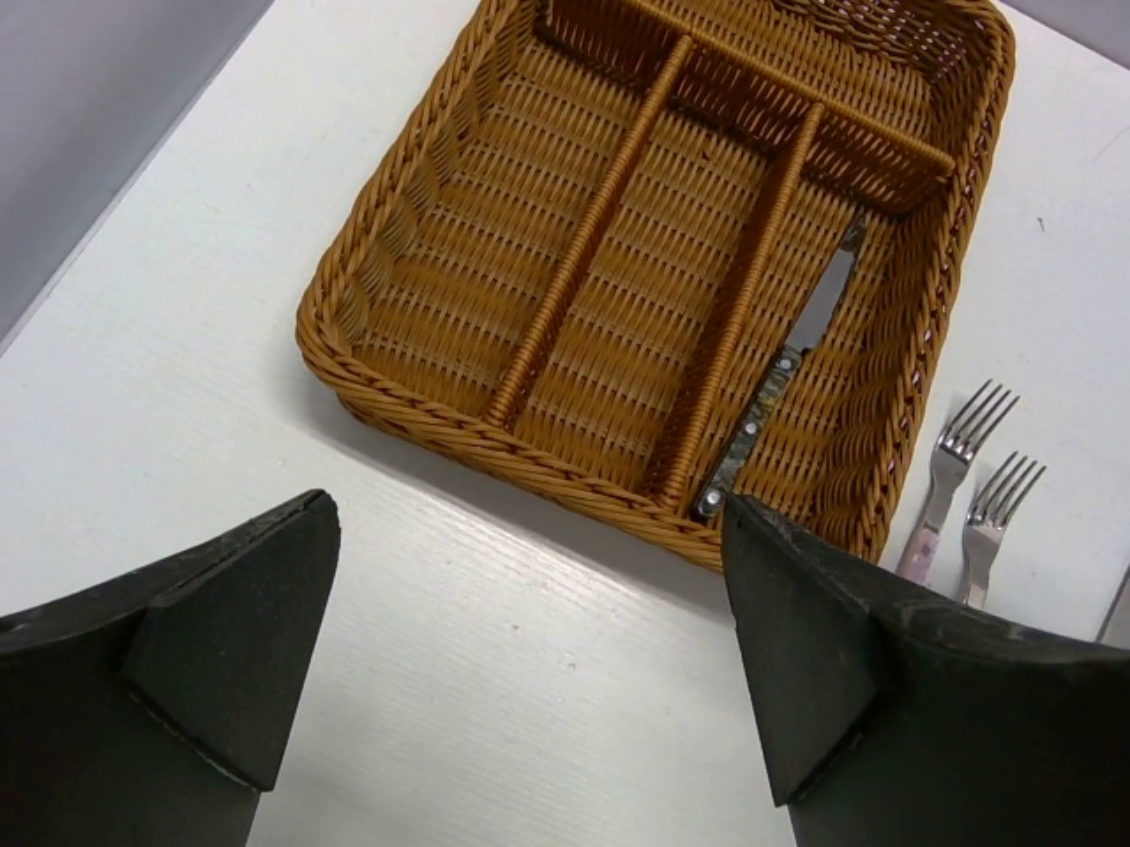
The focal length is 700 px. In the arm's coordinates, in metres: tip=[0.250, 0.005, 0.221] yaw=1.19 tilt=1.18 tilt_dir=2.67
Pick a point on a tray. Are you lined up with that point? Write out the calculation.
Tray: pixel (558, 290)
Spot straight below the gripper: (460, 578)
Offset right in the picture ~ 0.037 m
Offset up in the picture ~ 0.129 m
Picture right, in the arm's axes = (cos(yaw), sin(yaw)) = (cos(1.19), sin(1.19)) = (0.372, 0.928)
Picture up, in the arm's axes = (-sin(yaw), cos(yaw)) = (-0.928, 0.372)
Move = offset right * picture right + offset up * picture up = 0.037 * (0.372, 0.928) + 0.129 * (-0.928, 0.372) = (-0.106, 0.082) m
Target = tip + move = (0.250, 0.005) + (-0.106, 0.082) = (0.144, 0.087) m
Length of the move = sqrt((-0.106)**2 + 0.082**2) = 0.134 m
Lined up (within 0.02 m)? 0.134 >= 0.02, so no
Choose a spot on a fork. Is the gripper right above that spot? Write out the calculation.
Fork: pixel (1001, 494)
Spot straight below the gripper: (460, 578)
Offset right in the picture ~ 0.319 m
Offset up in the picture ~ 0.052 m
Picture right, in the arm's axes = (cos(yaw), sin(yaw)) = (cos(1.19), sin(1.19)) = (0.372, 0.928)
Picture up, in the arm's axes = (-sin(yaw), cos(yaw)) = (-0.928, 0.372)
Move = offset right * picture right + offset up * picture up = 0.319 * (0.372, 0.928) + 0.052 * (-0.928, 0.372) = (0.070, 0.315) m
Target = tip + move = (0.250, 0.005) + (0.070, 0.315) = (0.320, 0.320) m
Length of the move = sqrt(0.070**2 + 0.315**2) = 0.323 m
Lined up (within 0.02 m)? 0.323 >= 0.02, so no
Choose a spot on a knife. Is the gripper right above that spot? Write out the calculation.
Knife: pixel (806, 334)
Spot straight below the gripper: (460, 578)
Offset right in the picture ~ 0.194 m
Offset up in the picture ~ 0.141 m
Picture right, in the arm's axes = (cos(yaw), sin(yaw)) = (cos(1.19), sin(1.19)) = (0.372, 0.928)
Picture up, in the arm's axes = (-sin(yaw), cos(yaw)) = (-0.928, 0.372)
Move = offset right * picture right + offset up * picture up = 0.194 * (0.372, 0.928) + 0.141 * (-0.928, 0.372) = (-0.059, 0.232) m
Target = tip + move = (0.250, 0.005) + (-0.059, 0.232) = (0.191, 0.237) m
Length of the move = sqrt((-0.059)**2 + 0.232**2) = 0.239 m
Lined up (within 0.02 m)? 0.239 >= 0.02, so no
